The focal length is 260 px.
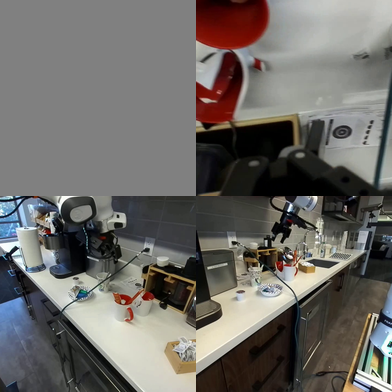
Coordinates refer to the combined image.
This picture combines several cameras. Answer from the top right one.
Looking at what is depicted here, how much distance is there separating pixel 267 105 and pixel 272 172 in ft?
1.286

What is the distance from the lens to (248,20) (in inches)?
12.23

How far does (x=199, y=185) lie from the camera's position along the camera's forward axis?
482 millimetres

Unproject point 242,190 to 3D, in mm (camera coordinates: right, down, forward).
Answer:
(-18, 33, 96)

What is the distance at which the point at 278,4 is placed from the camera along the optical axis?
374 millimetres

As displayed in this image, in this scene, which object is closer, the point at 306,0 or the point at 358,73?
the point at 306,0

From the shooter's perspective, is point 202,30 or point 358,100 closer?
point 202,30

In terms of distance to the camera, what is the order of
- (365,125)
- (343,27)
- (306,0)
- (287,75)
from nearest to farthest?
(306,0)
(343,27)
(287,75)
(365,125)

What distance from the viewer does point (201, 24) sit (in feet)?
0.967

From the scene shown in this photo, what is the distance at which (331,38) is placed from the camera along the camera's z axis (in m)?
0.411

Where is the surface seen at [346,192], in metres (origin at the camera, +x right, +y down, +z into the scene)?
(0.017, 0.031, 0.081)

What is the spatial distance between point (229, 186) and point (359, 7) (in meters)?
0.345

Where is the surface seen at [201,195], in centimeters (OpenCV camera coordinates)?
(-14.0, 15.1, 42.9)

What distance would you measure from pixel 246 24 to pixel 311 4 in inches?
4.53

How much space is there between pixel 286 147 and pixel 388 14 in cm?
32.9

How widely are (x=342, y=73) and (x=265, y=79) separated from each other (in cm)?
13.4

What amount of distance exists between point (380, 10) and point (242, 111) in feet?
1.009

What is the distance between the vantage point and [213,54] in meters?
0.356

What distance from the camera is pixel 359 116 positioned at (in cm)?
53.0

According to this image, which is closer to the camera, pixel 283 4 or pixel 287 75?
pixel 283 4

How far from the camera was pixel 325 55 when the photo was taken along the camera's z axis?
17.01 inches

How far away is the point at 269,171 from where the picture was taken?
11.1 cm

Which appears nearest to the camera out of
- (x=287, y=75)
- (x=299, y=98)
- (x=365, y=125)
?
(x=287, y=75)
